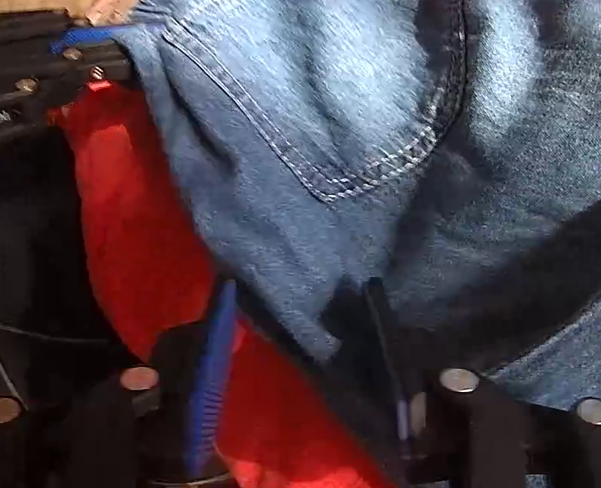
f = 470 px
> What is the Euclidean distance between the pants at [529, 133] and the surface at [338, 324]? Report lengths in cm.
Straight line: 8 centimetres.
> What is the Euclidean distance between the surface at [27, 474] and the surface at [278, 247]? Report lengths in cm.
Straight line: 10 centimetres.
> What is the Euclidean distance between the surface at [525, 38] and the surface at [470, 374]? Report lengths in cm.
Straight line: 10 centimetres.
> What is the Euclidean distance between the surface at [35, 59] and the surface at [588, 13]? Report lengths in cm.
Straight line: 20 centimetres.
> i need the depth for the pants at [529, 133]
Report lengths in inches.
Roughly 5 inches.
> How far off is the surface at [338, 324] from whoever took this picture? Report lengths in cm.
Close to 13 centimetres.
